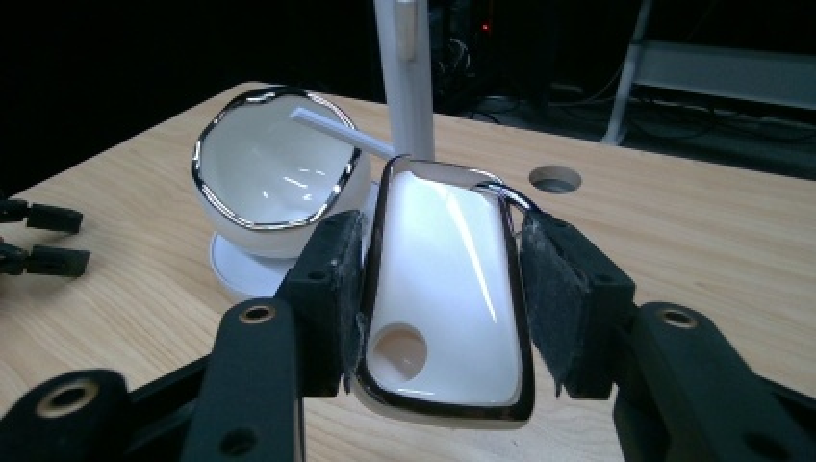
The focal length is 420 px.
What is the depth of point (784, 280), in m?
0.292
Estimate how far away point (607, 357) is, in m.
0.075
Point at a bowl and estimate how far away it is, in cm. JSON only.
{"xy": [281, 176], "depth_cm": 37.0}
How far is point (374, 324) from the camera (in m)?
0.081
